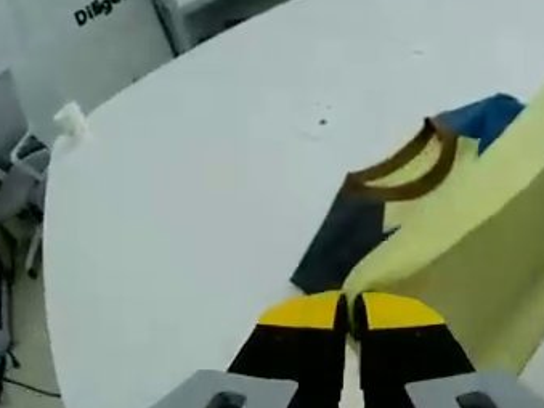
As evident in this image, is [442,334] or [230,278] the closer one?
[442,334]

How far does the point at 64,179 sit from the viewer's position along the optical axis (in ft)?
2.012

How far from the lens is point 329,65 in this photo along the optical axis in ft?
1.805

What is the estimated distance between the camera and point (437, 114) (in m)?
0.381

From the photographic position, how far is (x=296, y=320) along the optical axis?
9.7cm

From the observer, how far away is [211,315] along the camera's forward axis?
0.315 metres

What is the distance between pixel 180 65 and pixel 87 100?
1768mm

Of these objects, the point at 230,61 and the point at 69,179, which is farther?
the point at 230,61

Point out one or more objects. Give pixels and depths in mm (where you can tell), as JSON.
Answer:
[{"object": "brown collar", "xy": [401, 164], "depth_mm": 341}, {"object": "white round bench", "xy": [206, 171], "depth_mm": 464}, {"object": "yellow garment", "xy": [520, 203]}]

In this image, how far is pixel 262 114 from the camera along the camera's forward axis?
0.511 m

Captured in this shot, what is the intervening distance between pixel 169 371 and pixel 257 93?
447 millimetres

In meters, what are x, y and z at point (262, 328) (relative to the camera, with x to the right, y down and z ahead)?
(-0.004, 0.036, 0.094)

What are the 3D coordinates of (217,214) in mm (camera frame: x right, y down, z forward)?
(-65, 13, 402)

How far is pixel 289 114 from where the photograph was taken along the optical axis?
0.487 m

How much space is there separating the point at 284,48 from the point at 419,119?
386mm

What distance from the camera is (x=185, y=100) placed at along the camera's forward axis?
643mm

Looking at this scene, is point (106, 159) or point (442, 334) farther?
point (106, 159)

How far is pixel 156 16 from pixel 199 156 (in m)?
2.157
